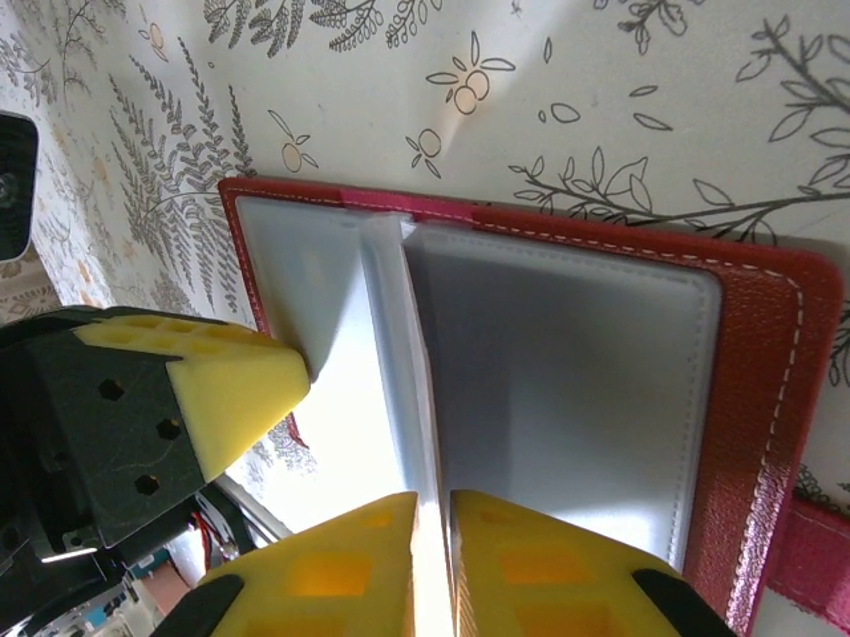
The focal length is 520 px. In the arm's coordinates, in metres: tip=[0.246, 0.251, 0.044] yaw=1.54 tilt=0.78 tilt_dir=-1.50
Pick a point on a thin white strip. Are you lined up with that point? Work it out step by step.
Thin white strip: pixel (423, 398)
Going straight down, the gripper lands at: (529, 434)
Error right in the image ≈ -0.029 m
Error up in the image ≈ -0.004 m
Image right, in the arm's axes = (cos(yaw), sin(yaw)) = (cos(1.54), sin(1.54)) = (0.031, 1.000)
Image up, in the arm's axes = (-sin(yaw), cos(yaw)) = (-1.000, 0.031)
Move = error right × image right + error up × image up = -0.029 × (0.031, 1.000) + (-0.004) × (-1.000, 0.031) = (0.003, -0.029) m
Target = tip + move = (0.246, 0.251) + (0.003, -0.029) = (0.249, 0.222) m
Length of the move = √(0.003² + (-0.029)²) = 0.029 m
Lined up (within 0.02 m)? 0.029 ≥ 0.02, so no
